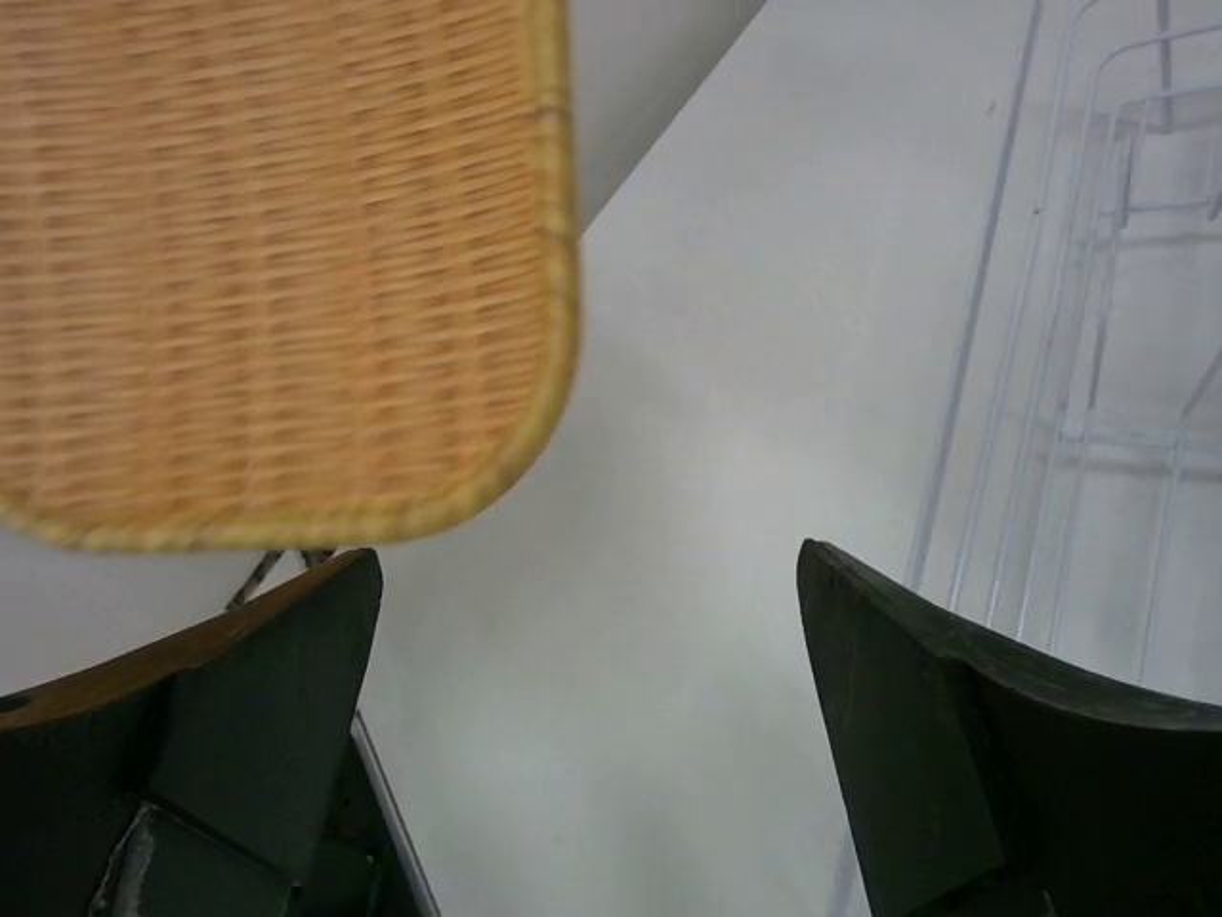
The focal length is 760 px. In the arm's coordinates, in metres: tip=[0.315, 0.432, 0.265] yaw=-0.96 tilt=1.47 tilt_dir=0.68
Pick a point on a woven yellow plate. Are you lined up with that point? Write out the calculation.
Woven yellow plate: at (222, 291)
Going straight down, the gripper lands at: (925, 755)
Gap right in the image ≈ -0.134 m
Gap up in the image ≈ 0.126 m
Image right, in the arm's axes = (cos(yaw), sin(yaw)) = (cos(-0.96), sin(-0.96)) = (0.574, -0.819)
Image up, in the arm's axes = (-sin(yaw), cos(yaw)) = (0.819, 0.574)
Move = gap right × image right + gap up × image up = -0.134 × (0.574, -0.819) + 0.126 × (0.819, 0.574) = (0.026, 0.182) m
Target = tip + move = (0.315, 0.432) + (0.026, 0.182) = (0.341, 0.614) m
Length of the move = √(0.026² + 0.182²) = 0.184 m
Lined up (within 0.02 m)? 0.184 ≥ 0.02, so no
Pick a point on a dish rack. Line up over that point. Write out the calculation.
Dish rack: at (1072, 526)
Going straight down, the gripper lands at: (925, 755)
Gap right in the image ≈ 0.079 m
Gap up in the image ≈ 0.076 m
Image right, in the arm's axes = (cos(yaw), sin(yaw)) = (cos(-0.96), sin(-0.96)) = (0.574, -0.819)
Image up, in the arm's axes = (-sin(yaw), cos(yaw)) = (0.819, 0.574)
Move = gap right × image right + gap up × image up = 0.079 × (0.574, -0.819) + 0.076 × (0.819, 0.574) = (0.108, -0.021) m
Target = tip + move = (0.315, 0.432) + (0.108, -0.021) = (0.423, 0.411) m
Length of the move = √(0.108² + (-0.021)²) = 0.110 m
Lined up already (within 0.02 m)? 0.110 ≥ 0.02, so no
